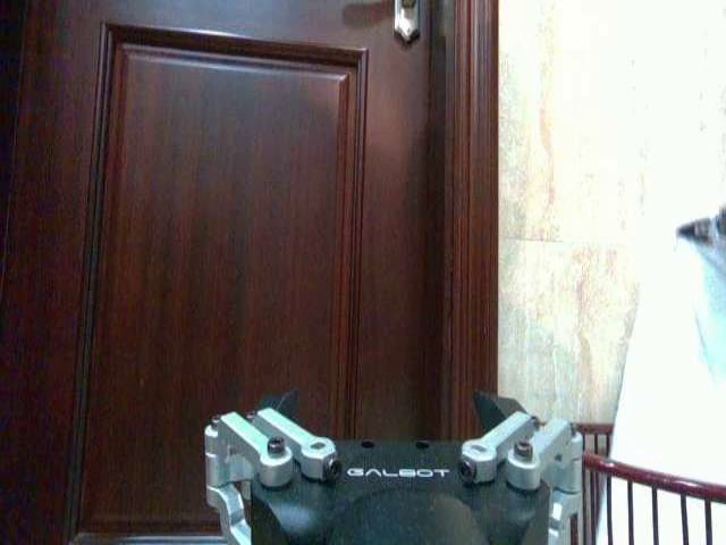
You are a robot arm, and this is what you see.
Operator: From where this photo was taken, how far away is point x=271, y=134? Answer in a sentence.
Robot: I'd estimate 638 mm.
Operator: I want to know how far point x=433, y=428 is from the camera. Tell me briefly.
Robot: Around 562 mm.
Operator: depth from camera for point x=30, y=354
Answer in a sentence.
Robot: It's about 569 mm away.
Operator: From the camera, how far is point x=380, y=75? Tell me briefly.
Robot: Close to 661 mm.
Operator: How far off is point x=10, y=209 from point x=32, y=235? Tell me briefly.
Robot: 42 mm
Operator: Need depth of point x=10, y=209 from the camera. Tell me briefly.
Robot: Roughly 575 mm.
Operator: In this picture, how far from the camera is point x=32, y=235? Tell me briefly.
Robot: Roughly 578 mm from the viewpoint.
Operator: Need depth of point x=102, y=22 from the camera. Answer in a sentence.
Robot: Point x=102, y=22 sits about 615 mm away.
